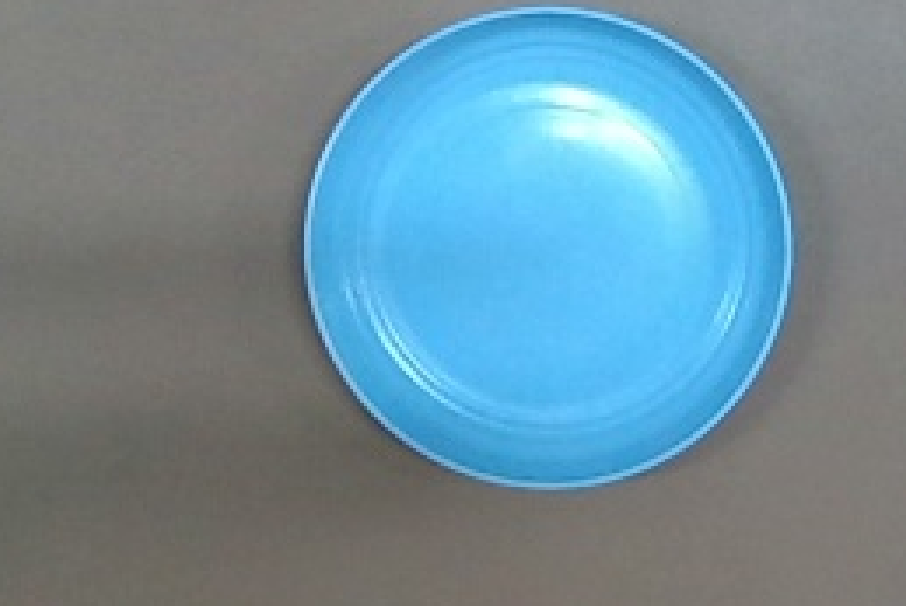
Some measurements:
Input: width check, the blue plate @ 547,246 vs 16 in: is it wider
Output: No
